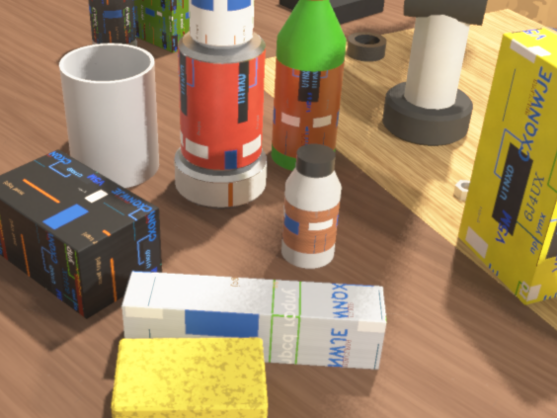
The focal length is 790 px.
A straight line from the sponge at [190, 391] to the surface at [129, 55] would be 372 millimetres long.
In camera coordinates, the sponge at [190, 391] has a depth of 488 millimetres.
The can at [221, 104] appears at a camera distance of 659 millimetres.
